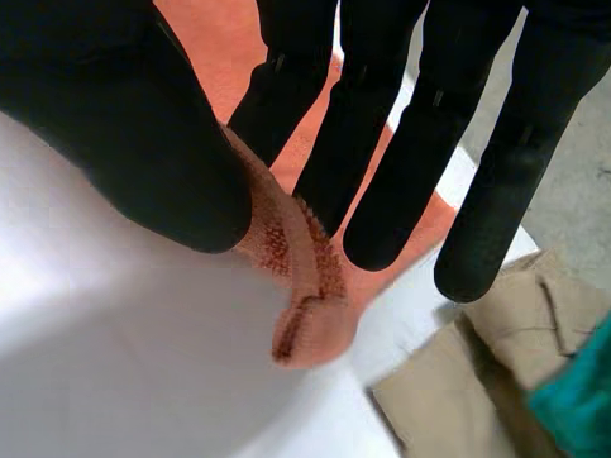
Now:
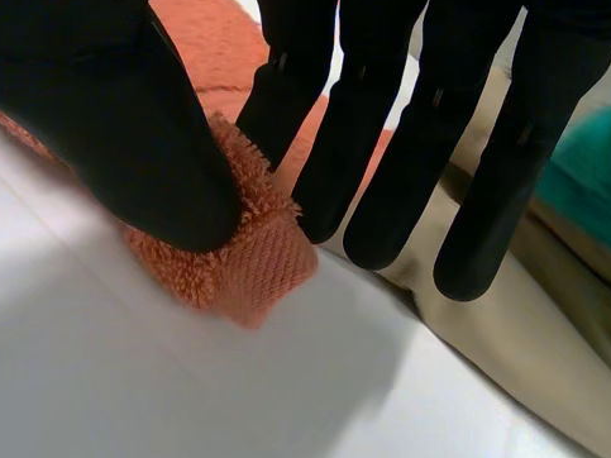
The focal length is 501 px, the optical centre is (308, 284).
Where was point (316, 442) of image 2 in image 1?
out of view
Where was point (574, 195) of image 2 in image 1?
[560, 436]
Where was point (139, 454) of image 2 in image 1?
out of view
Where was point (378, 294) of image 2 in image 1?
out of view
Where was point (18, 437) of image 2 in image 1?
out of view
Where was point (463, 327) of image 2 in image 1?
out of view
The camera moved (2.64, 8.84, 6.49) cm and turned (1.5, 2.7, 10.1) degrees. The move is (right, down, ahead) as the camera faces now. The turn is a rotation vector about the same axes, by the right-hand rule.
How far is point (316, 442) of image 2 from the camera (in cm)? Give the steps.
Match in image 1: out of view, so can't triangulate
Estimated depth: about 13.2 cm
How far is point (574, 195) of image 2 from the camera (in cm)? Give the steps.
Match in image 1: (560, 436)
Lens distortion: small
With the camera's turn undone = (560, 436) rotated by (-1.5, -2.7, -10.1) degrees = (556, 403)
Disparity in y = 403 - 195 = 208 px
Pixels from centre = 403 - 284 = 119 px
Depth = (focal length * move down - pixels from centre * move ahead) / disparity = (501 * 8.84 - 119 * 6.49) / 208 = (4428.84 - 772.31) / 208 = 3656.53 / 208 = 17.6 cm
